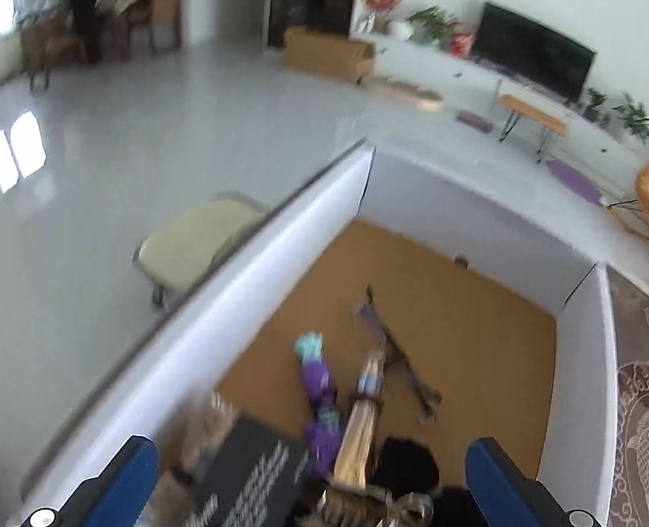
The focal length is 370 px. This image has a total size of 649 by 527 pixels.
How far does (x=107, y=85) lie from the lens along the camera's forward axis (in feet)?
8.620

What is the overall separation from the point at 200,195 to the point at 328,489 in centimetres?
154.6

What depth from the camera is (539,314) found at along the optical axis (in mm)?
397

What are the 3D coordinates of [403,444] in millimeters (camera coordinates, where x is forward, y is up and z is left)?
(236, -126, -58)

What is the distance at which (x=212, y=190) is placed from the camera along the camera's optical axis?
1.593 m

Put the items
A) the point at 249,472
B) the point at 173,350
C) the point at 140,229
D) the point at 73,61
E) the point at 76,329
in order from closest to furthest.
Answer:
the point at 249,472 < the point at 173,350 < the point at 76,329 < the point at 140,229 < the point at 73,61

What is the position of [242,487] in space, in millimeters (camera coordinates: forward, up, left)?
(171, -121, 45)

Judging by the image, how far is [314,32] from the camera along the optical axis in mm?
2694

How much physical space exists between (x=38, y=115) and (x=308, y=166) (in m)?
2.461

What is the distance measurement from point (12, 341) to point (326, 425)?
53.59 inches

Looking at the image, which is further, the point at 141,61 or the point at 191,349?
the point at 141,61

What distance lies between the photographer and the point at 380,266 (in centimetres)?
40.9

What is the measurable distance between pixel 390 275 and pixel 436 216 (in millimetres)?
98

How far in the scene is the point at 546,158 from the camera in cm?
233.3

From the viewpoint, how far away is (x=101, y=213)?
1.454 metres

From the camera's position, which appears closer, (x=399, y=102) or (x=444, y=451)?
(x=444, y=451)

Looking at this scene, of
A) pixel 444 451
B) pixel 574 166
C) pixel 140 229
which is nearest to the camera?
pixel 444 451

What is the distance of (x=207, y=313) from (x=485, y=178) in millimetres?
2025

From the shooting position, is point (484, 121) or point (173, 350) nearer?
point (173, 350)

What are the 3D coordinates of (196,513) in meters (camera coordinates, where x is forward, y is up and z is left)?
(0.155, -0.130, 0.069)

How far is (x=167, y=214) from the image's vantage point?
4.818 feet

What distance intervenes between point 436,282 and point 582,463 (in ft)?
0.823

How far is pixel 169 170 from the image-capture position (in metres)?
1.695
